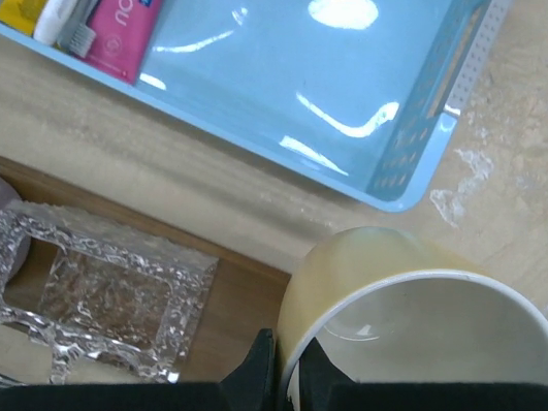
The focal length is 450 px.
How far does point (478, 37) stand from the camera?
0.249m

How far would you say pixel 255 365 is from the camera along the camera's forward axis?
0.335ft

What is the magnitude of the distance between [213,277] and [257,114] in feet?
0.395

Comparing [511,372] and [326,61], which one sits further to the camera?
[326,61]

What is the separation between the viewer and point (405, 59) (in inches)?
12.99

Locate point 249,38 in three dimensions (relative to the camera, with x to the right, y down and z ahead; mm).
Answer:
(-17, -120, 328)

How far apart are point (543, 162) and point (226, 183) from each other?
0.242 m

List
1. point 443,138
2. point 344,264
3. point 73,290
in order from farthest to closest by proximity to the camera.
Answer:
point 73,290 → point 443,138 → point 344,264

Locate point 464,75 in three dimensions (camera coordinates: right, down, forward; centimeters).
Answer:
(10.7, -7.3, 24.9)

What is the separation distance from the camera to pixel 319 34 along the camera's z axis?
1.080 ft

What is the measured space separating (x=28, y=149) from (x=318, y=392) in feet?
1.023

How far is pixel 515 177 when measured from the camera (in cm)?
33.3

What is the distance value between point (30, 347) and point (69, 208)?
0.118 metres

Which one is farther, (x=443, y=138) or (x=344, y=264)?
(x=443, y=138)

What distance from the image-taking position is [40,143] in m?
0.326

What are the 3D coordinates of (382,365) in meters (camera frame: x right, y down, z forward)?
(0.044, 0.065, 0.177)

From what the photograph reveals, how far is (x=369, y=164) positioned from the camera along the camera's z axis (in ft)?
1.075

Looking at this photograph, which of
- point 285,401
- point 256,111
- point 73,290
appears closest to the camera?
point 285,401

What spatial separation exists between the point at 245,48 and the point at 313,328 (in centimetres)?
26.5

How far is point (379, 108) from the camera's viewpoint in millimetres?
329

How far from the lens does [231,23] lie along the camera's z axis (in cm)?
32.8

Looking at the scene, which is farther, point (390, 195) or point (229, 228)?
point (229, 228)

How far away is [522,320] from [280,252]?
0.212m
